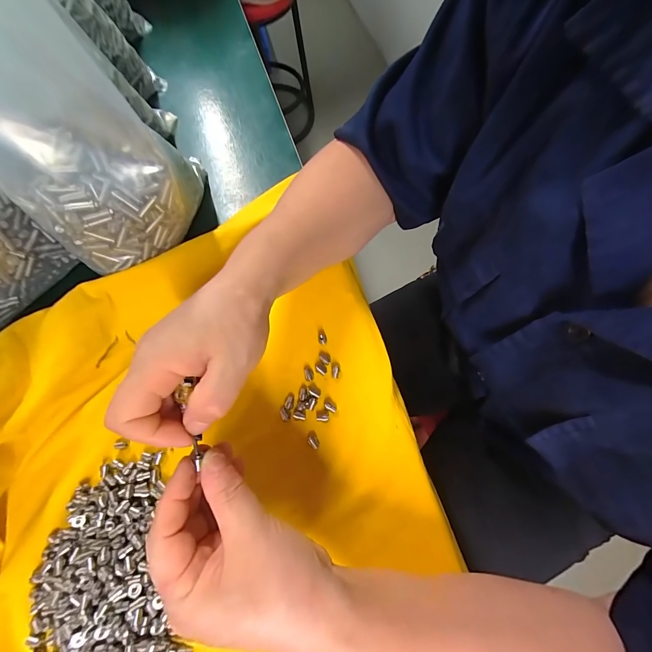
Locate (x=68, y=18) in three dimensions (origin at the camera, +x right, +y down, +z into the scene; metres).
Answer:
(-0.209, -0.249, 0.256)

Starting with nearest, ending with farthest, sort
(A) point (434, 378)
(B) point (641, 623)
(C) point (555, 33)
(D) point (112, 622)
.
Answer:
(C) point (555, 33) < (B) point (641, 623) < (D) point (112, 622) < (A) point (434, 378)

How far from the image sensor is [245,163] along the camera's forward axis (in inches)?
13.96

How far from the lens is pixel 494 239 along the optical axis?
216 millimetres

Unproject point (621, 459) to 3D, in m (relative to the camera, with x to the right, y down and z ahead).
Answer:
(0.163, 0.074, 0.176)

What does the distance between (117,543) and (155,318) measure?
0.175 meters

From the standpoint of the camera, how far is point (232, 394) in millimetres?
170

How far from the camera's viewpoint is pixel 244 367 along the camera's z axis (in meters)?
0.176

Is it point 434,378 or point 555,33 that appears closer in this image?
point 555,33

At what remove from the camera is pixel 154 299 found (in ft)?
0.942

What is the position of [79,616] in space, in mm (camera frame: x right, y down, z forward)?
(-167, 197, 216)

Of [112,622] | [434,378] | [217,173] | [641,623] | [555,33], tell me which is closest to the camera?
[555,33]

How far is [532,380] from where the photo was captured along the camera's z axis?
22.5cm

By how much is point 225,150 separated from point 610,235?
1.177 feet

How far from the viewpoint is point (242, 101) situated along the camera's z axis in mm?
395

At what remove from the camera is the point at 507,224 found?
204 mm

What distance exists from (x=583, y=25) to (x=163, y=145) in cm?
27.7

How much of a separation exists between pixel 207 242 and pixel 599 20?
0.282m

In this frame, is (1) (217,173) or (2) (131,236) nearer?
(2) (131,236)

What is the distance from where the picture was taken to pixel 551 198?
0.576 ft

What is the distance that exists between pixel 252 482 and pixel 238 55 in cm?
49.8

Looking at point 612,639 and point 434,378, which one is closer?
point 612,639

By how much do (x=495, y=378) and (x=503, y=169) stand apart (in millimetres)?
151
